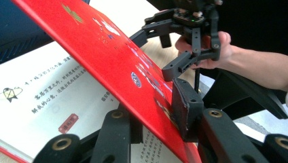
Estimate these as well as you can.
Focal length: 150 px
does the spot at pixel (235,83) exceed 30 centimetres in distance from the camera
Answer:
yes
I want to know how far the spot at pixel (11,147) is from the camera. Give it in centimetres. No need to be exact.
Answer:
about 12 centimetres
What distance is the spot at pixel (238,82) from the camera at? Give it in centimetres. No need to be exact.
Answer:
about 36 centimetres
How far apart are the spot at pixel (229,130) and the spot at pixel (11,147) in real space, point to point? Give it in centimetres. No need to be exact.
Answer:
about 15 centimetres
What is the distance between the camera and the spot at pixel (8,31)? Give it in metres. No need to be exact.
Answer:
about 0.12 metres
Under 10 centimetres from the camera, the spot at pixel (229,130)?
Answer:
yes
